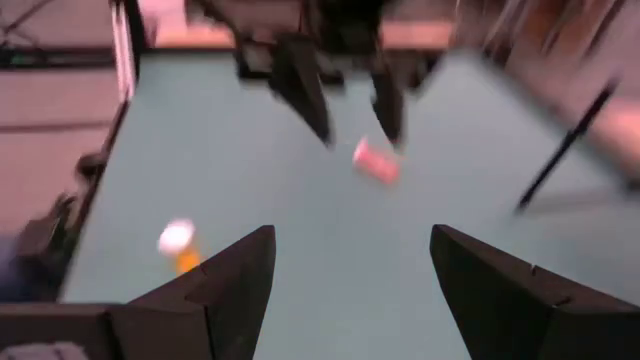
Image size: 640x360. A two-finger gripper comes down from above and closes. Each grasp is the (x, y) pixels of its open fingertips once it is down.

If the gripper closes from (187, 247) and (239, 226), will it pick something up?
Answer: No

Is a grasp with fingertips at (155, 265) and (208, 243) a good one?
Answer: Yes

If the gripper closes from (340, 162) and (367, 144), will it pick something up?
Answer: No

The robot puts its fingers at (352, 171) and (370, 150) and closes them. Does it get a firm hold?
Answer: Yes

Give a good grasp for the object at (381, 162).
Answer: [[361, 176], [386, 156]]

